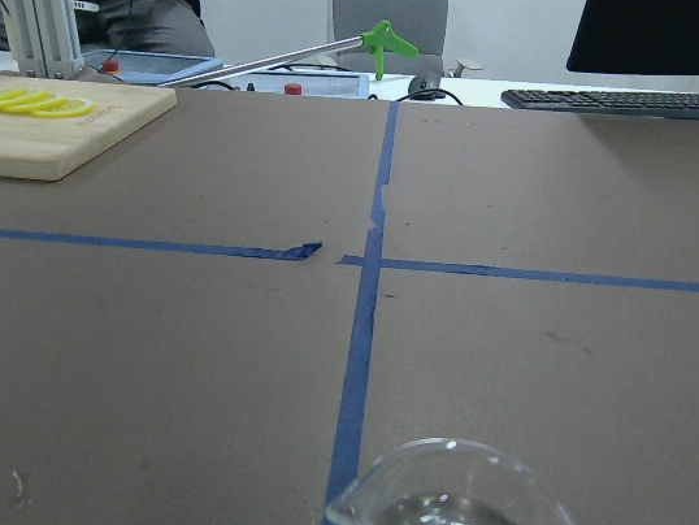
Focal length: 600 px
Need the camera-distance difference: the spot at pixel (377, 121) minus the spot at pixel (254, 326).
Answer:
With the spot at pixel (254, 326) set to zero depth, the spot at pixel (377, 121) sits at 13.3 inches.
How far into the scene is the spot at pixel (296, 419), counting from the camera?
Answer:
Seen from the camera, the spot at pixel (296, 419) lies at a depth of 9.5 inches.
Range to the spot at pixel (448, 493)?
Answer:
The spot at pixel (448, 493) is at a depth of 8.3 inches.
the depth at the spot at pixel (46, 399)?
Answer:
In camera coordinates, the spot at pixel (46, 399) has a depth of 9.6 inches.
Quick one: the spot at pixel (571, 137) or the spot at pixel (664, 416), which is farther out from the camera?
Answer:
Between the spot at pixel (664, 416) and the spot at pixel (571, 137), the more distant from the lens is the spot at pixel (571, 137).
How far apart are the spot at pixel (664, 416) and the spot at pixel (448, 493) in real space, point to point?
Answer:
The actual distance between the spot at pixel (664, 416) and the spot at pixel (448, 493) is close to 4.2 inches.
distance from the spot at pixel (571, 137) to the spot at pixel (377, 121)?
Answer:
A string stretched from the spot at pixel (571, 137) to the spot at pixel (377, 121) would measure 7.9 inches.
